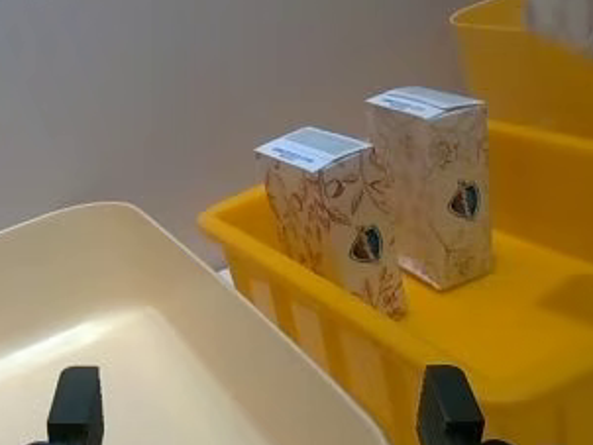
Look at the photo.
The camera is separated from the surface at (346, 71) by 0.53 metres.
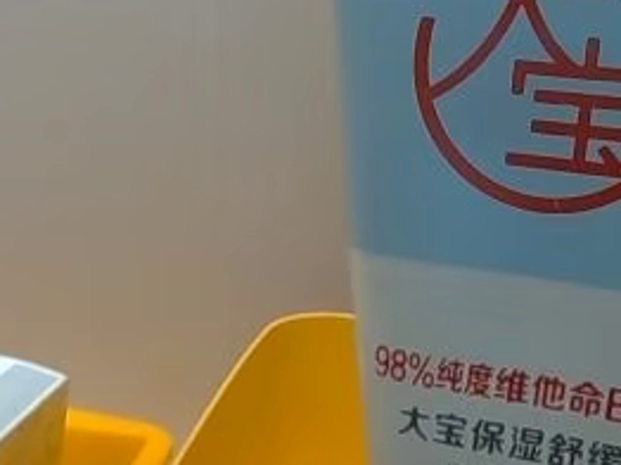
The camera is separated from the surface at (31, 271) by 0.45 metres.
